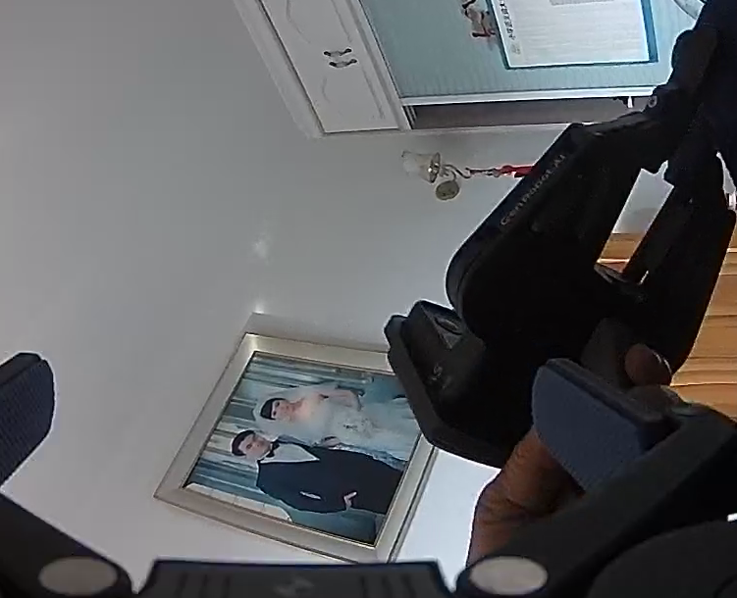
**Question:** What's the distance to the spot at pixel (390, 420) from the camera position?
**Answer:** Seen from the camera, the spot at pixel (390, 420) lies at a depth of 2.35 meters.

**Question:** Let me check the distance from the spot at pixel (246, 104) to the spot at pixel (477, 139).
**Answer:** The vector from the spot at pixel (246, 104) to the spot at pixel (477, 139) has a length of 1.00 meters.

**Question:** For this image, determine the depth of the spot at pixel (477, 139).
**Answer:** The photo places the spot at pixel (477, 139) at a depth of 3.06 meters.

